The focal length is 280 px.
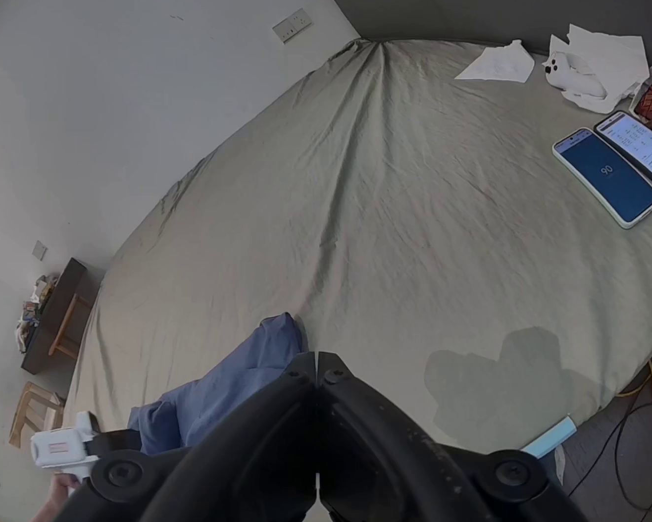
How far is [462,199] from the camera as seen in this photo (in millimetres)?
324

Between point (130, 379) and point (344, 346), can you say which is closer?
point (344, 346)

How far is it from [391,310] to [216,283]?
1.255 ft

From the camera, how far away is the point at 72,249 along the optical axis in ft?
4.632

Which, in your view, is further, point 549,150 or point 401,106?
point 401,106

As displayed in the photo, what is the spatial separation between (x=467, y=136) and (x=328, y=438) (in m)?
0.437

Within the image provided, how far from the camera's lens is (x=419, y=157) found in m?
0.410

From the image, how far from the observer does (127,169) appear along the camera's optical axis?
1233 mm

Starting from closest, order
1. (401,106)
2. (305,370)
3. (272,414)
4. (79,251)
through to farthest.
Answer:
(272,414)
(305,370)
(401,106)
(79,251)

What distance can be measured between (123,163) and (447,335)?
165.4cm

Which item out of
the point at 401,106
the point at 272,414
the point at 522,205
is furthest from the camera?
the point at 401,106

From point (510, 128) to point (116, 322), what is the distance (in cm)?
121.9

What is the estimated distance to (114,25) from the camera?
727 mm

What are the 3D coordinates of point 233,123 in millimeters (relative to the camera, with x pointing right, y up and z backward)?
(-471, 691, -1253)

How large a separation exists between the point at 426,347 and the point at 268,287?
270 millimetres

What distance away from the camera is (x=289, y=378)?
89 millimetres

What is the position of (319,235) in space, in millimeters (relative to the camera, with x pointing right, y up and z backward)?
(-11, 40, -444)

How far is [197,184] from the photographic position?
108.2 centimetres

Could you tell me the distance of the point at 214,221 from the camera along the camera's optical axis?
736 millimetres

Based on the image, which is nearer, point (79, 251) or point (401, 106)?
point (401, 106)

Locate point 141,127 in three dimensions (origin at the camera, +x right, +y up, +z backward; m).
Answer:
(-0.948, 0.660, -1.118)

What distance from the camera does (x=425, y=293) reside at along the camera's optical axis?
292mm

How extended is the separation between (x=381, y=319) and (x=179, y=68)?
4.601 ft
